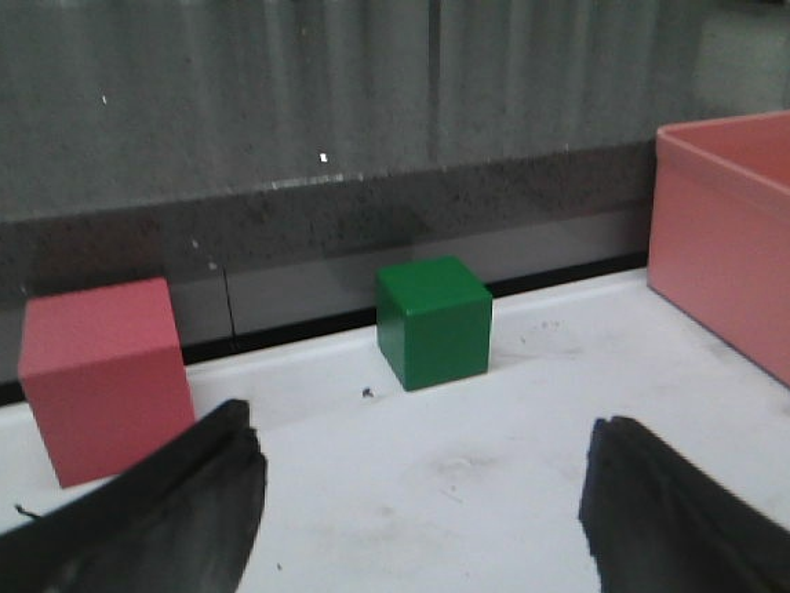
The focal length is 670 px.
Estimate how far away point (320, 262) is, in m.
0.374
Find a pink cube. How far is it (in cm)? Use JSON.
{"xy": [101, 371], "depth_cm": 27.6}
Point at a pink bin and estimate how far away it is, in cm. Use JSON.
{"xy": [763, 248], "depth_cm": 35.2}
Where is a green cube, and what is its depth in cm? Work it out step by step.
Position in the image: (432, 304)
Opposite edges: (425, 261), (444, 381)
Span in pixels = √((444 - 425)² + (381 - 261)²) = 121 px
True span ≈ 6.7 cm
Depth = focal length · true span / span in pixels = 670 · 6.7 / 121 = 37.1 cm
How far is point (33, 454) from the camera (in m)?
0.312
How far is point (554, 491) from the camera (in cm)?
29.8
